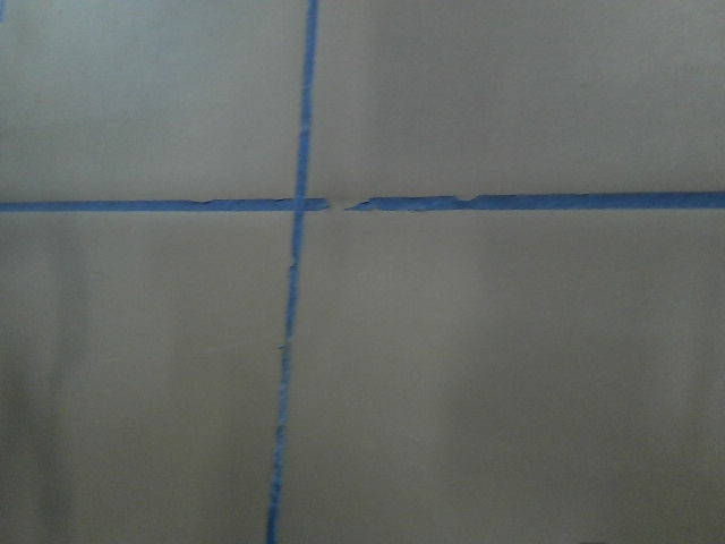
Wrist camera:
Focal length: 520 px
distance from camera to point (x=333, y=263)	39.6 cm
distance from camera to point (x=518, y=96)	34.9 cm
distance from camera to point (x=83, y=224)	50.3 cm
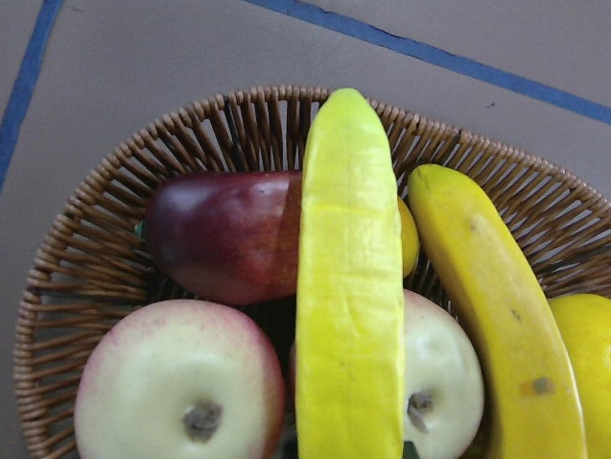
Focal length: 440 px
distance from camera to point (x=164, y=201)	18.0 cm
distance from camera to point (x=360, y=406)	11.1 cm
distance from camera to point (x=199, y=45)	23.4 cm
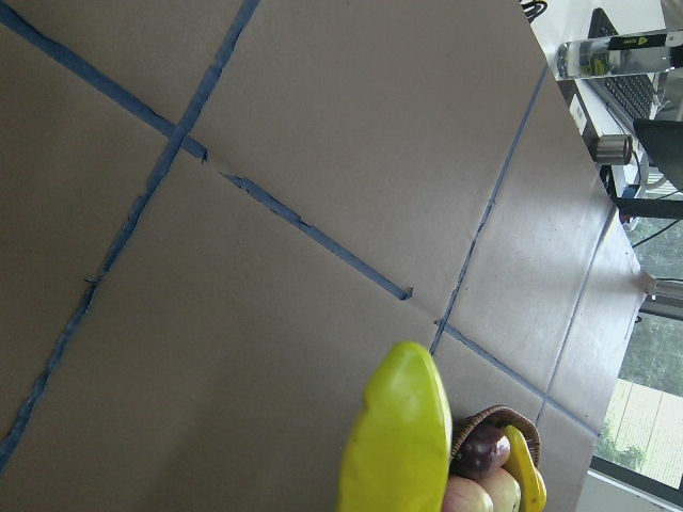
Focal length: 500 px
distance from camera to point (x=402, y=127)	49.7 cm
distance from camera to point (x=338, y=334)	48.0 cm
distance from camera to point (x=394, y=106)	48.4 cm
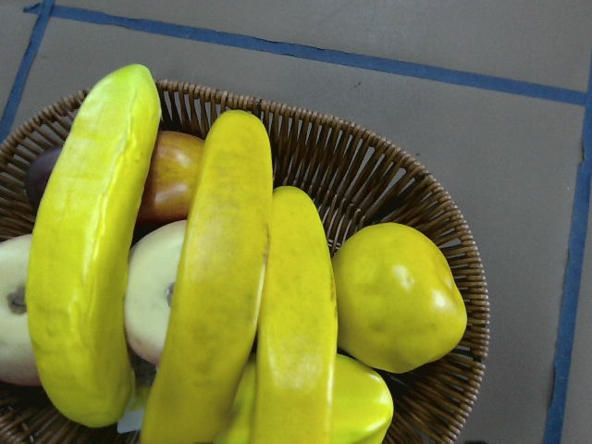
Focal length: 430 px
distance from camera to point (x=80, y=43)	31.5 cm
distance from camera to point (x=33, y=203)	24.9 cm
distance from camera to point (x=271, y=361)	16.2 cm
